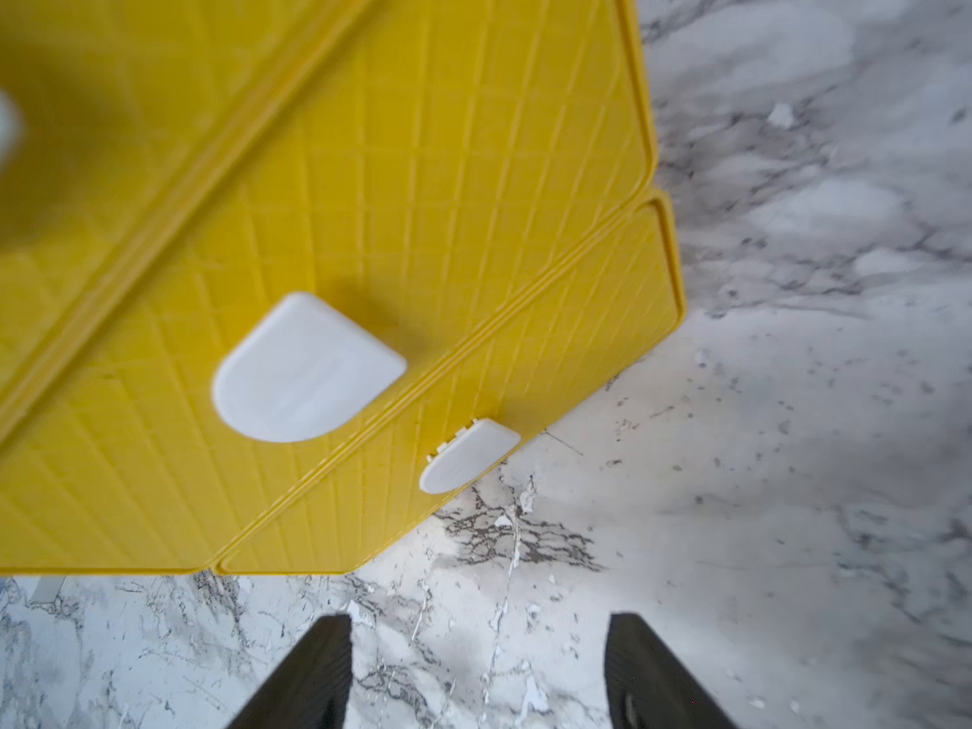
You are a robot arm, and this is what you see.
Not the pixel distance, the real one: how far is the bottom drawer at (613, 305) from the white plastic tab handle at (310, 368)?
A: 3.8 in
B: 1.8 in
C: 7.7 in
A
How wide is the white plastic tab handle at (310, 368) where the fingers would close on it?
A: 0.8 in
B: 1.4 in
B
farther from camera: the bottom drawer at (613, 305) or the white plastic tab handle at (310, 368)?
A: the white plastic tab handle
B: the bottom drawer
B
